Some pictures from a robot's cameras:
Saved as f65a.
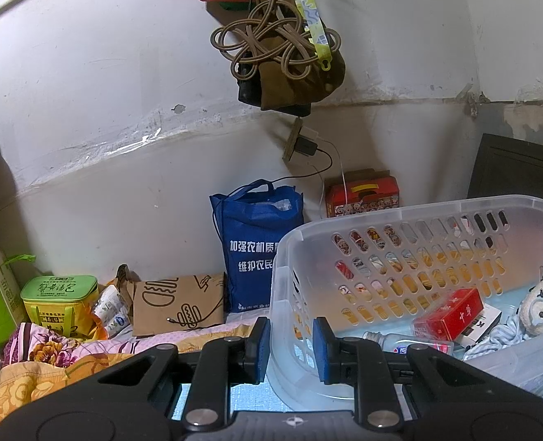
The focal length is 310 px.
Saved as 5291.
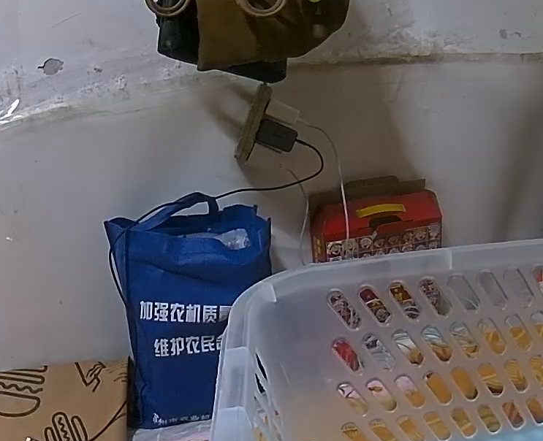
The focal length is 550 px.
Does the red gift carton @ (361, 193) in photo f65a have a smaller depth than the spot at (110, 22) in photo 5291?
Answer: no
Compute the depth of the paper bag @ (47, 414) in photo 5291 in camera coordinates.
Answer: 85.9 centimeters
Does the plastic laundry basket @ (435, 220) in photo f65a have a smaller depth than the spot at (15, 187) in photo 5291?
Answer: yes
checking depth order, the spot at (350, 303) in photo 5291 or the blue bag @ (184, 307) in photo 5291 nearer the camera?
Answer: the spot at (350, 303) in photo 5291
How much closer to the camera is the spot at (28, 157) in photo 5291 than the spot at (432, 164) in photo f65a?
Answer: 23.6 centimeters
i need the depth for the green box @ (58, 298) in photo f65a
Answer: 77.3 centimeters
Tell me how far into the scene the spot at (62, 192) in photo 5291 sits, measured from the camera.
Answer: 89.6 centimeters
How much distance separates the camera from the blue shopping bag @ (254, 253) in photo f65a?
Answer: 87.5 centimeters
